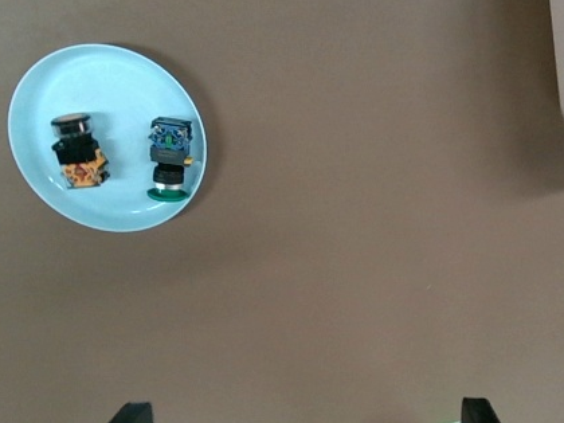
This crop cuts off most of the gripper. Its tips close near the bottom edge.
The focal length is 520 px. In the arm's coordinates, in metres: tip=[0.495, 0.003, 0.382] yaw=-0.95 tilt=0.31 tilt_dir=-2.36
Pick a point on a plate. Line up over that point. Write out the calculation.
Plate: pixel (108, 82)
Spot straight below the gripper: (312, 129)
Offset right in the picture ≈ -0.193 m
Offset up in the picture ≈ 0.051 m
Picture right, in the arm's axes = (cos(yaw), sin(yaw)) = (cos(-0.95), sin(-0.95)) = (0.582, -0.813)
Picture up, in the arm's axes = (-sin(yaw), cos(yaw)) = (0.813, 0.582)
Move = offset right × picture right + offset up × picture up = -0.193 × (0.582, -0.813) + 0.051 × (0.813, 0.582) = (-0.071, 0.187) m
Target = tip + move = (0.495, 0.003) + (-0.071, 0.187) = (0.424, 0.190) m
Length of the move = √((-0.071)² + 0.187²) = 0.200 m
Lined up before moving (within 0.02 m)? 0.200 ≥ 0.02, so no
